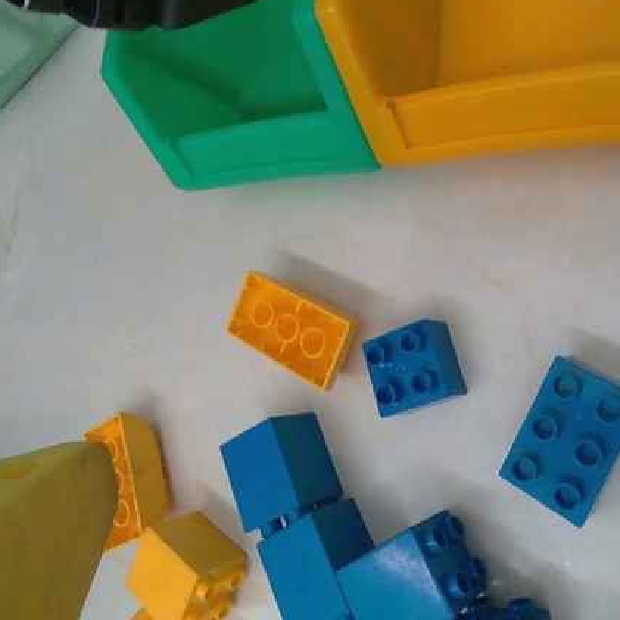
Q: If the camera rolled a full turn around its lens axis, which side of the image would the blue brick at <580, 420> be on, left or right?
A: Right.
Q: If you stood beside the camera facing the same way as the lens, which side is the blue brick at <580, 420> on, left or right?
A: Right.
